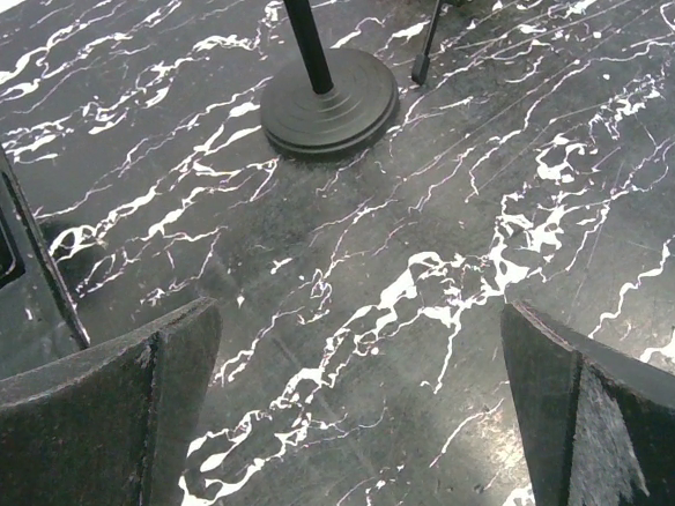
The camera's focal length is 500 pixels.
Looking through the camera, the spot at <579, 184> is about 32.2 cm away.
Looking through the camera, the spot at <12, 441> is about 7.0 cm away.
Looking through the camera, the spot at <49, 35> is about 55.4 cm away.
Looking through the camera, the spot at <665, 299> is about 27.2 cm away.
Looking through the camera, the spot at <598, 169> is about 32.4 cm away.
